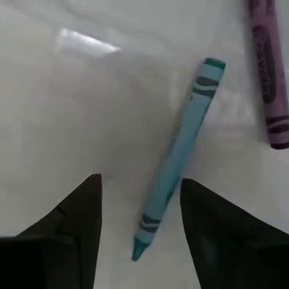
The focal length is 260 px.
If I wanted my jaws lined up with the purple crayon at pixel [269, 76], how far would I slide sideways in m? Close to 0.05 m right.
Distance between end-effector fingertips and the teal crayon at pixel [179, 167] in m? That's about 0.02 m.
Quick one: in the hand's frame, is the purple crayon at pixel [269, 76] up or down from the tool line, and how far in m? Shift 0.05 m up to line up.
